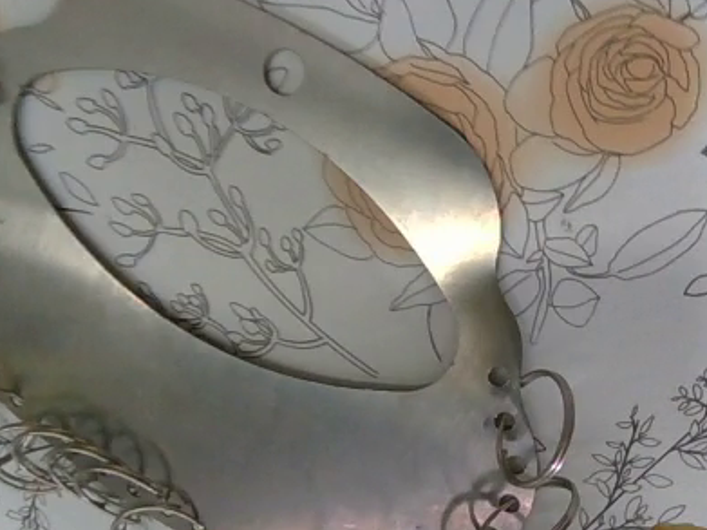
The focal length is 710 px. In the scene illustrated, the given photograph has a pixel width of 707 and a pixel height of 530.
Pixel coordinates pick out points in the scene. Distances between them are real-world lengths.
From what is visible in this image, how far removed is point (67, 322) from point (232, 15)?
85 mm

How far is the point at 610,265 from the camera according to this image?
0.13 m

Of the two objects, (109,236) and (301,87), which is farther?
(109,236)

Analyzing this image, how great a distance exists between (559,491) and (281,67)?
10.4 centimetres

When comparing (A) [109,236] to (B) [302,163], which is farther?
(A) [109,236]

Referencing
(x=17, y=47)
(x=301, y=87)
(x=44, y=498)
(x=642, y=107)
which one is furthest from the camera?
(x=44, y=498)

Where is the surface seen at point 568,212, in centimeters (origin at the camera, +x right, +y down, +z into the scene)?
(4.1, -1.0, 13.1)

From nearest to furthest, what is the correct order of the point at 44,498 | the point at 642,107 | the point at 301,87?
the point at 642,107
the point at 301,87
the point at 44,498

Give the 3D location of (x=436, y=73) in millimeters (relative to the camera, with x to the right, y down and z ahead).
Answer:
(16, -37, 136)

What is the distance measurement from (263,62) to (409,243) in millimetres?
48

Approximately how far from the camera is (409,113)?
5.47 inches

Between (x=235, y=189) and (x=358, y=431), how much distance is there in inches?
2.33

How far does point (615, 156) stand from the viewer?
0.414 ft

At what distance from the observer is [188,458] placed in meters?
0.17

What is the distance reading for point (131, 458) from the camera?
181mm

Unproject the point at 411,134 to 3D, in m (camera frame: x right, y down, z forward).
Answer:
(0.012, -0.025, 0.140)

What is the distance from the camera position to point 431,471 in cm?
15.1

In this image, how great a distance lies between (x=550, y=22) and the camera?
4.98 inches

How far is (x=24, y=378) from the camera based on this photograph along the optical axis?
7.42 inches

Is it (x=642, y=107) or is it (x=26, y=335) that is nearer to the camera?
(x=642, y=107)

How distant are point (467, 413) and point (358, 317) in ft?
0.10

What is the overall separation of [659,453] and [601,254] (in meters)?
0.04

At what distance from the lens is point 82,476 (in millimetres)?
187
